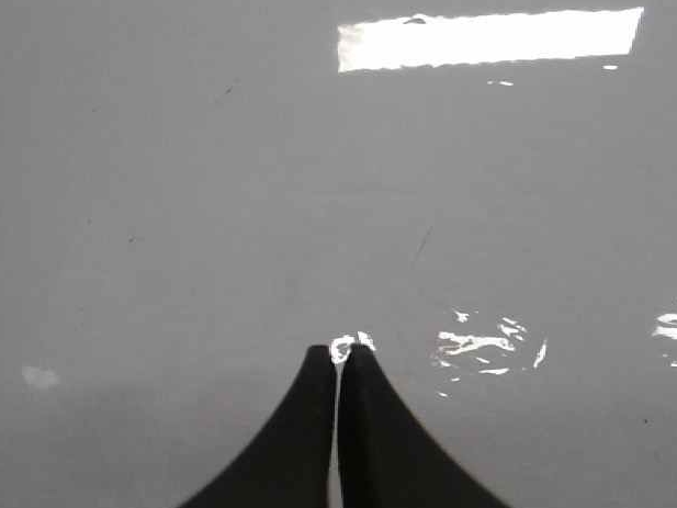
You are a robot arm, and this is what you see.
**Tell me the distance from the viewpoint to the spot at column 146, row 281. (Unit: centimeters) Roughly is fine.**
22 cm

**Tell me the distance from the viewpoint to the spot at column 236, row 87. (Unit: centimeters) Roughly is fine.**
24 cm

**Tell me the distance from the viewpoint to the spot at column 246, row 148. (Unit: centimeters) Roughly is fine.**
23 cm

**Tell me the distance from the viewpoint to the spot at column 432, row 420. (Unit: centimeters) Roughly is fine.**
21 cm

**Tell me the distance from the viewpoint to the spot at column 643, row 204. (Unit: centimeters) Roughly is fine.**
22 cm

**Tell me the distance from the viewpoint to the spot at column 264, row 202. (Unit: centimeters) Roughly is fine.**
23 cm

